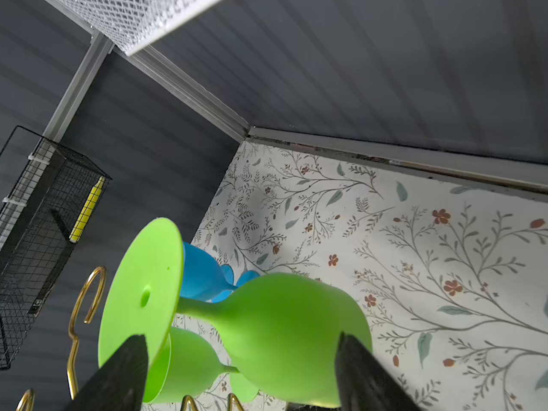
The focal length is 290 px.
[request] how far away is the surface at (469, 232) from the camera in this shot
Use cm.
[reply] 33.9 centimetres.
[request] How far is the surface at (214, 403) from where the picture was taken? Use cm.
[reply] 48.6 centimetres.
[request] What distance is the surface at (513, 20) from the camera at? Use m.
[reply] 0.205 metres.
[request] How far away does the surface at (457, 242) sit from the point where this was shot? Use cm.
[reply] 34.4 centimetres.
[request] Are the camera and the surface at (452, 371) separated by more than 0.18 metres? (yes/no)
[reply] Yes.
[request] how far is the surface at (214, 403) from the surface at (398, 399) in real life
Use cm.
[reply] 50.5 centimetres.
